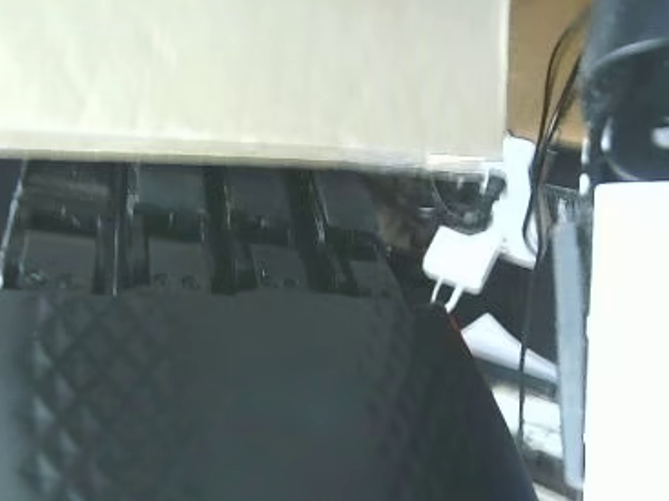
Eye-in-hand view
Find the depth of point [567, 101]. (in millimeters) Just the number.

595

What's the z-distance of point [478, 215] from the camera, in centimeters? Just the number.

75.4

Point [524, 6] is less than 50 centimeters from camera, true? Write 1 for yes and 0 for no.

0

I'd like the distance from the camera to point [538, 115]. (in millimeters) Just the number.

627

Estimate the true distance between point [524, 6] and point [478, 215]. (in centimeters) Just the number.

25.9

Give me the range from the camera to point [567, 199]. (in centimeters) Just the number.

59.5

